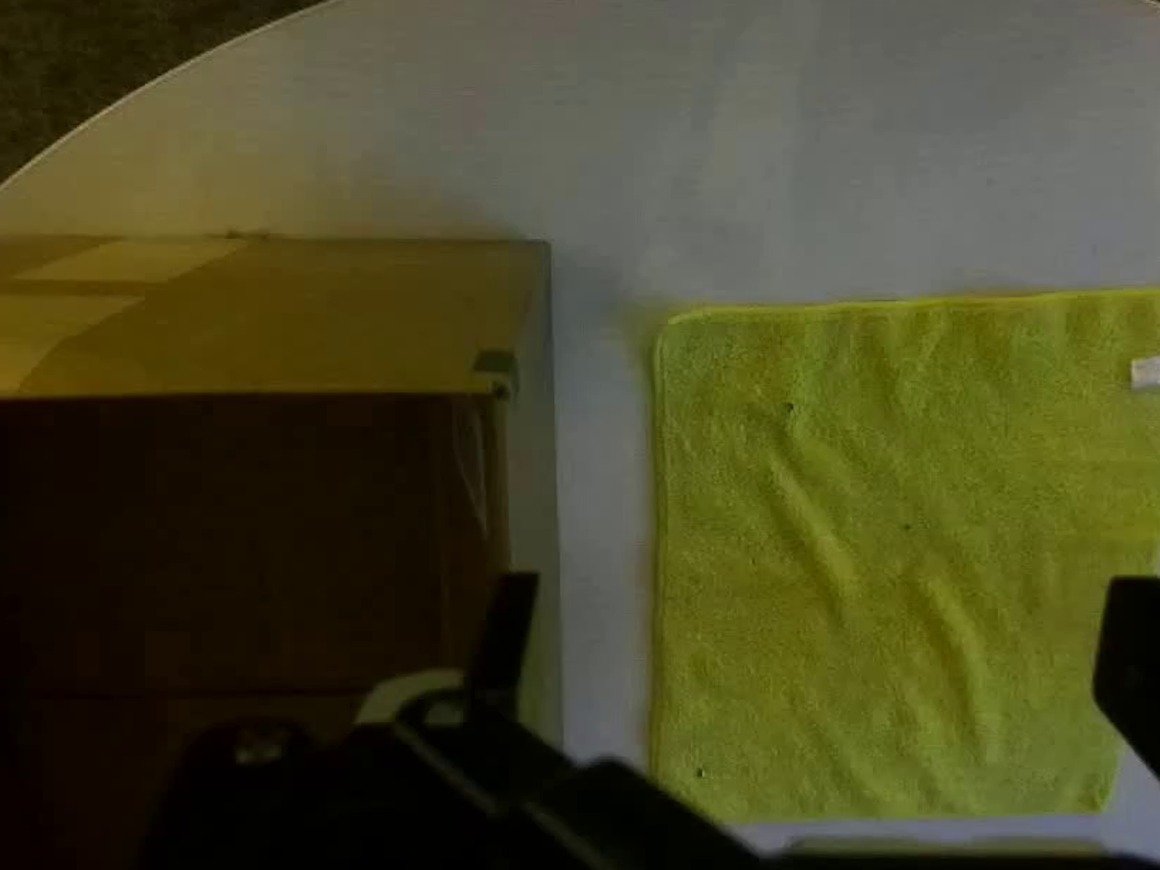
Q: Suppose the photo fades out column by column, beginning on the right. Is the yellow-green towel at (920, 545) gone before the middle of the picture?
A: yes
Q: Would someone who claims the yellow-green towel at (920, 545) lies left of the image centre be mistaken?
A: yes
